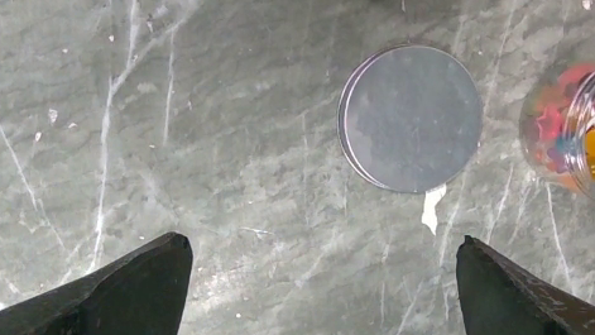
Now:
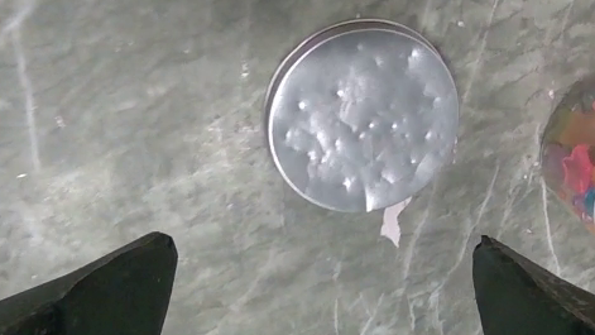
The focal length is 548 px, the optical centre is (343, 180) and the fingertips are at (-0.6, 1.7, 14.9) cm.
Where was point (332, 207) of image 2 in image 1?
[386, 187]
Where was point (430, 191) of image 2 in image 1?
[460, 186]
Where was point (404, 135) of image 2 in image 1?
[442, 130]
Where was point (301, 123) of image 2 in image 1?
[367, 114]
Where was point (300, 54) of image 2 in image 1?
[368, 63]
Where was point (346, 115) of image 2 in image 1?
[400, 110]
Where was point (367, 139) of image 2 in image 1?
[415, 130]
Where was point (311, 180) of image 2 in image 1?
[371, 161]
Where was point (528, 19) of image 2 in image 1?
[527, 53]
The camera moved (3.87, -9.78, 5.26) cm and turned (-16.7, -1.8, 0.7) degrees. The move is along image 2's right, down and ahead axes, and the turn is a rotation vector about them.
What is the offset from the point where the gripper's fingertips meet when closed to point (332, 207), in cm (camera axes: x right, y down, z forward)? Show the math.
Same point in image 1: (386, 187)
Lens distortion: small
With the camera's turn undone = (386, 187) rotated by (16.7, 1.8, -0.7) degrees = (405, 22)
Disparity in y = 22 - 207 = -185 px
Pixels from centre = 22 - 180 = -158 px
Depth = (focal length × move down - pixels from centre × move ahead) / disparity = (548 × (-9.78) - (-158) × 5.26) / (-185) = (-5359.44 - (-831.08)) / (-185) = -4528.36 / (-185) = 24.5 cm
Right of the camera = (x - centre x) × depth / focal length = (332 - 343) × 24.5 / 548 = -0.5 cm
Down from the camera = (y - centre y) × depth / focal length = (207 - 180) × 24.5 / 548 = 1.2 cm
From the fingertips = (right, down, depth) - fingertips = (-0.5, 1.2, 24.5) - (-0.6, 1.7, 14.9) = (0.1, -0.5, 9.6) cm
Is that point where the fingertips would close? no
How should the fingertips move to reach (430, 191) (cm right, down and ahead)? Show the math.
Same point in image 1: (460, 186)
Lens distortion: small
With the camera's turn undone = (460, 186) rotated by (16.7, 1.8, -0.7) degrees = (483, 20)
Disparity in y = 20 - 191 = -171 px
Pixels from centre = 20 - 180 = -160 px
Depth = (focal length × move down - pixels from centre × move ahead) / disparity = (548 × (-9.78) - (-160) × 5.26) / (-171) = (-5359.44 - (-841.6)) / (-171) = -4517.84 / (-171) = 26.4 cm
Right of the camera = (x - centre x) × depth / focal length = (430 - 343) × 26.4 / 548 = 4.2 cm
Down from the camera = (y - centre y) × depth / focal length = (191 - 180) × 26.4 / 548 = 0.5 cm
From the fingertips = (right, down, depth) - fingertips = (4.2, 0.5, 26.4) - (-0.6, 1.7, 14.9) = (4.8, -1.2, 11.5) cm
Is that point where the fingertips would close? no
